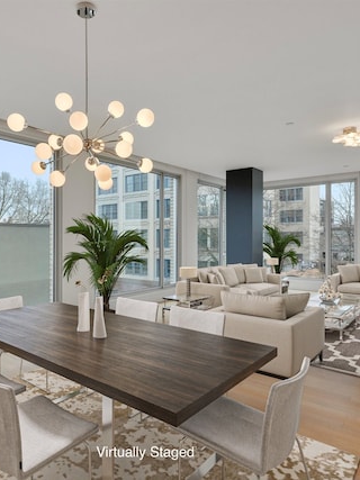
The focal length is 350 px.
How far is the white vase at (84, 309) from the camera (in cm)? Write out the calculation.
Opposite edges: (83, 291), (83, 332)
Real size ≈ 25.5 cm
Size in pixels = 332 − 291 = 41 px
Distance = focal length × real size ÷ size in pixels = 350 × 25.5 ÷ 41 = 217.7 cm
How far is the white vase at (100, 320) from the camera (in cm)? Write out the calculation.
Opposite edges: (97, 295), (100, 339)
Real size ≈ 25.5 cm
Size in pixels = √((100 − 97)² + (339 − 295)²) = 44 px
Distance = focal length × real size ÷ size in pixels = 350 × 25.5 ÷ 44 = 202.8 cm
